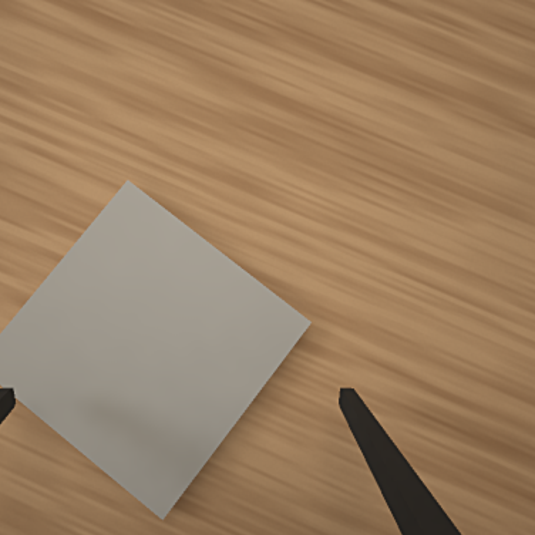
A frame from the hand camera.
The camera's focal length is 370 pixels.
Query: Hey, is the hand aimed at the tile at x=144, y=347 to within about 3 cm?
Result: Yes.
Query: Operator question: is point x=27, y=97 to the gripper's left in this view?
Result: Yes.
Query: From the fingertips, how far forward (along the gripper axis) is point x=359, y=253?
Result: 3 cm.
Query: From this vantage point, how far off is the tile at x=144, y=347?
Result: 12 cm.
